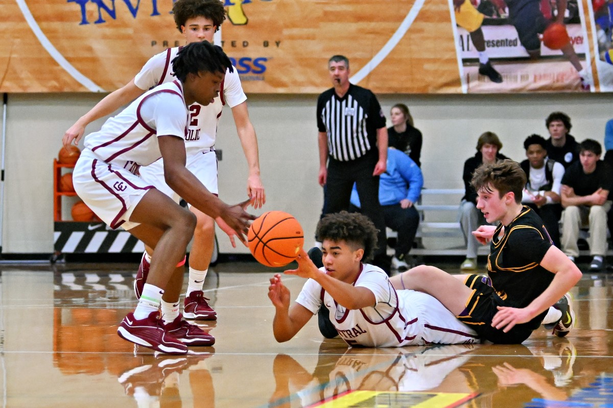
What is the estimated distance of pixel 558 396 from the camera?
5.08 meters

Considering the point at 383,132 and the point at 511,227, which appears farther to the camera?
the point at 383,132

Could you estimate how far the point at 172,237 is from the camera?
6.97 metres

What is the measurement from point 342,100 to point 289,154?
498 centimetres

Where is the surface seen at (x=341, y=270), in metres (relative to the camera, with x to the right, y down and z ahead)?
(0.16, 0.31, 7.01)

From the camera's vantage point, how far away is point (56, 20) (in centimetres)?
1971

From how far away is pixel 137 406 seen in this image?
490cm

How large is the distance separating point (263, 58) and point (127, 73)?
1828 millimetres

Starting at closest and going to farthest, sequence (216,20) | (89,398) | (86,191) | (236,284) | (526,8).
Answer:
(89,398) → (86,191) → (216,20) → (236,284) → (526,8)

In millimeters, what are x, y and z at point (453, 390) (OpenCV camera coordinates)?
(511, 649, 5238)

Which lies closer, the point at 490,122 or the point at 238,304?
the point at 238,304

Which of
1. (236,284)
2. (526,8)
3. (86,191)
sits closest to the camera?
(86,191)

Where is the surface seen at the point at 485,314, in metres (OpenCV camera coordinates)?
(0.86, 0.53, 7.29)

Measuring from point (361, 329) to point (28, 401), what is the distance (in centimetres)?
233

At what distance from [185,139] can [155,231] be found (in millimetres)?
2168

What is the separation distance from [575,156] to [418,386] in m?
13.0

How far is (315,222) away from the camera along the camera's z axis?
20.3 metres

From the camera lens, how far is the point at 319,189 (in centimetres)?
2039

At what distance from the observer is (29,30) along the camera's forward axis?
1971cm

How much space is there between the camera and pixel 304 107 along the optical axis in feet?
66.6

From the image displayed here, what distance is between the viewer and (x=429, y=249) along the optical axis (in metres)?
19.6

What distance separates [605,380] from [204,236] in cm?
435

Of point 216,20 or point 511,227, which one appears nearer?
point 511,227
